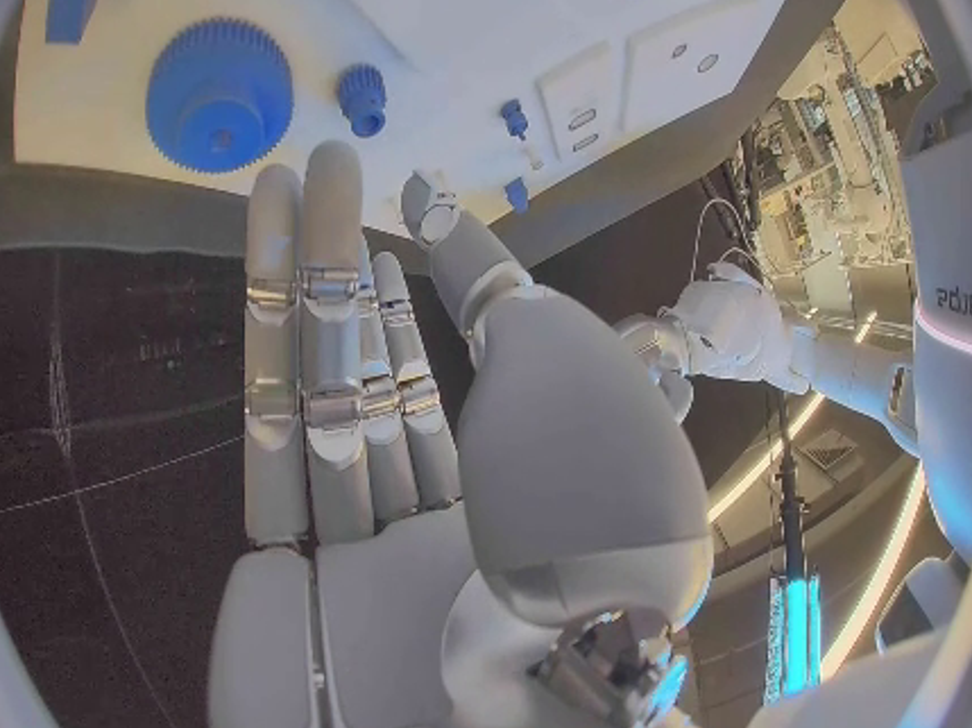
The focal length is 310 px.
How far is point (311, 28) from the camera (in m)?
0.088
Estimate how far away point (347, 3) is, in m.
0.086
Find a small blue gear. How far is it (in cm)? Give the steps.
Position in the image: (363, 96)
Endpoints: (361, 64), (361, 137)
Size in the image = 137 - 64 = 73 px
Physical size ~ 2.8 cm
Depth = focal length * physical size / size in the image = 310 * 2.8 / 73 = 11.9 cm
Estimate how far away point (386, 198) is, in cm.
22.7
